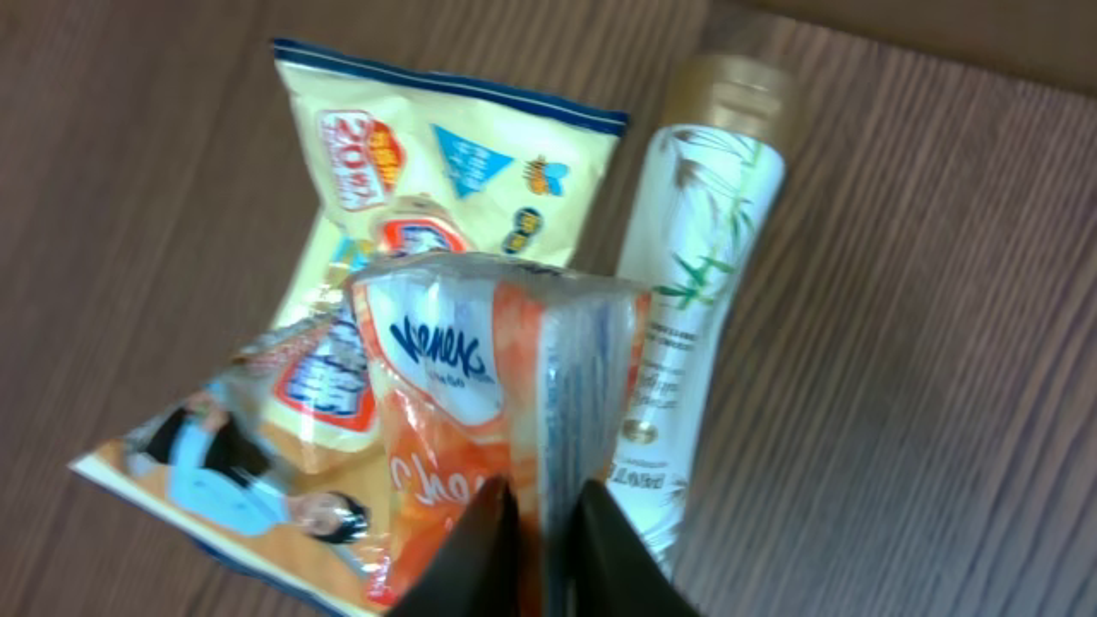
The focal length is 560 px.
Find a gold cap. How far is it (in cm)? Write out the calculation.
Pixel: (737, 95)
Endpoints: (670, 82), (800, 115)
Size in pixels = √((800 - 670)² + (115 - 82)²) = 134 px
Actual size ≈ 4.5 cm
Distance = focal length × actual size / size in pixels = 560 × 4.5 / 134 = 18.8 cm
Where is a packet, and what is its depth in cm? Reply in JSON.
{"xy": [455, 160], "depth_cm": 20.9}
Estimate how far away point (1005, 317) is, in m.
0.21
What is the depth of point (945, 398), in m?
0.21
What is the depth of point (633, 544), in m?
0.07
